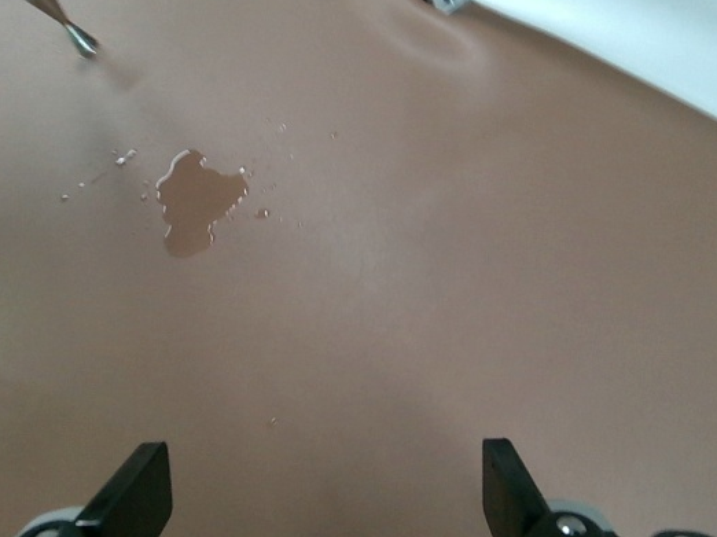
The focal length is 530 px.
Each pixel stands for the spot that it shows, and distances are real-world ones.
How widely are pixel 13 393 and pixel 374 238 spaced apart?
0.442 m

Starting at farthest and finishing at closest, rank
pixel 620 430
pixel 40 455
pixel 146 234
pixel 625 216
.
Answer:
pixel 146 234
pixel 40 455
pixel 625 216
pixel 620 430

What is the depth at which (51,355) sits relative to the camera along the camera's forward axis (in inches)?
23.76

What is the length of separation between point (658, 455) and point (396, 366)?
0.664ft

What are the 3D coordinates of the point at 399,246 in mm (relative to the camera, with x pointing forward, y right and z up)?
(513, 39, 21)

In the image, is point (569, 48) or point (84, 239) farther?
point (84, 239)

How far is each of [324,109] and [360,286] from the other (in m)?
0.253

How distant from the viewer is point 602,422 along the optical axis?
383 mm

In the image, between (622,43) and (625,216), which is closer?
(625,216)

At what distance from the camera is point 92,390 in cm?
55.9

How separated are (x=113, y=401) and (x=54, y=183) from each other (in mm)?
391

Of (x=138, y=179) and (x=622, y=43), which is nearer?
(x=622, y=43)

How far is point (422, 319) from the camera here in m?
0.469

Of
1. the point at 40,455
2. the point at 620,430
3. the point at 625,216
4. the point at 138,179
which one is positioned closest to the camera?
the point at 620,430

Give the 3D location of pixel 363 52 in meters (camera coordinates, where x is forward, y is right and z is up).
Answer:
(0.666, 0.006, 0.274)

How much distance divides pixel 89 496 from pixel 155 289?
0.704ft

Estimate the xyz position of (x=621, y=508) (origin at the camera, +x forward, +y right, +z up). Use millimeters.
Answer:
(355, 176, -161)

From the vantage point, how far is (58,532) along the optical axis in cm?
10.6

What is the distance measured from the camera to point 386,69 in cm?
63.6

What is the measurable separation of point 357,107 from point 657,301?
38.3 cm

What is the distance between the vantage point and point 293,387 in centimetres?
48.1

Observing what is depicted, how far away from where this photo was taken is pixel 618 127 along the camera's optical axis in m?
0.489

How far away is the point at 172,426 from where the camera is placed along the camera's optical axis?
50.6cm
